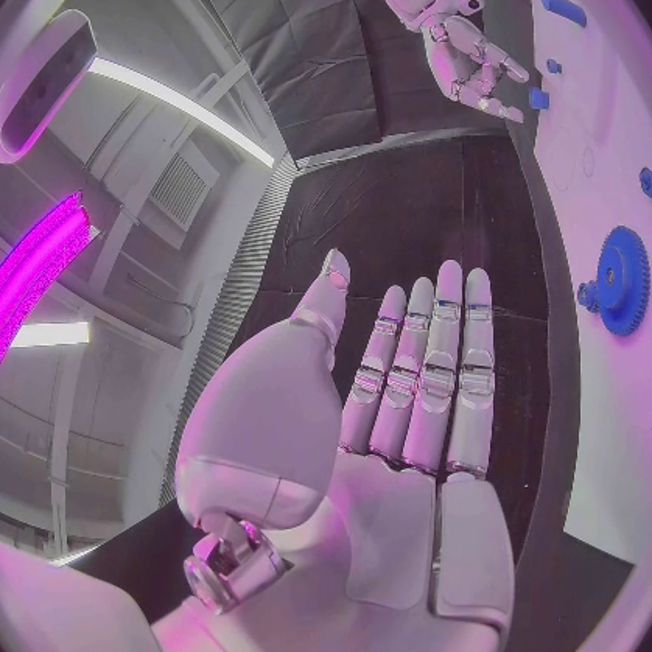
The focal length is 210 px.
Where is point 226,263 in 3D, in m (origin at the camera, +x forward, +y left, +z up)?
(1.875, 0.958, 0.485)

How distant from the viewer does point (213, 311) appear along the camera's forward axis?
5.380ft

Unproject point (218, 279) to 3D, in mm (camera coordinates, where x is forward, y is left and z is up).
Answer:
(1831, 1013, 357)

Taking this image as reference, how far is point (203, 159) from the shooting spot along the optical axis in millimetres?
1765

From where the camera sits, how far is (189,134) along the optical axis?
1.45 m

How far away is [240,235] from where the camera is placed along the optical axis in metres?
1.94

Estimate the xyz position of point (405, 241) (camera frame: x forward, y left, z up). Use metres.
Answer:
(0.796, -0.320, 0.273)

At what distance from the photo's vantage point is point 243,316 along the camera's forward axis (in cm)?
133.3

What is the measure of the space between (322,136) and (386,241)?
0.77 m

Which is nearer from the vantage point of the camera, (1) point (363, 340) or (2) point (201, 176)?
(1) point (363, 340)

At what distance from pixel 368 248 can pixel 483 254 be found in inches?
18.43

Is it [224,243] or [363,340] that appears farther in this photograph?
[224,243]

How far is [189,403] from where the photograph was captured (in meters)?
1.44

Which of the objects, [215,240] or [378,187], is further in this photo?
[215,240]

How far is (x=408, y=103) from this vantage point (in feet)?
2.83

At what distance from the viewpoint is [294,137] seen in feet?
3.83

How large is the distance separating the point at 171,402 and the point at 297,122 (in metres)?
2.04

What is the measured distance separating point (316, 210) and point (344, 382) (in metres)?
0.83

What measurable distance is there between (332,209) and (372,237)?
34.2cm

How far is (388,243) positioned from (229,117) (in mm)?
2388

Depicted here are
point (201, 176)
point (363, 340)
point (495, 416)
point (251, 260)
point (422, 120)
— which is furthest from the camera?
point (201, 176)

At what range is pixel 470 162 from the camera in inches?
28.37

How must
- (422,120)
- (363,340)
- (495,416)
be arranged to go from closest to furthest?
1. (495,416)
2. (363,340)
3. (422,120)
